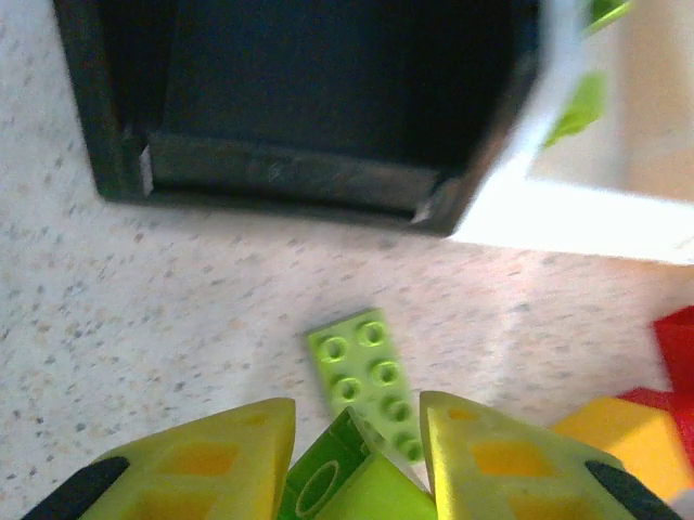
depth of the black bin at (294, 179) (cm) = 13.5
estimated depth of the lime green lego at (331, 489) (cm) = 7.9
camera range to point (510, 326) (cm) = 19.2
farther from viewpoint point (299, 353) vs point (305, 495) = point (299, 353)
the lime green lego at (331, 489) distance from the black bin at (294, 179) (cm) = 9.0
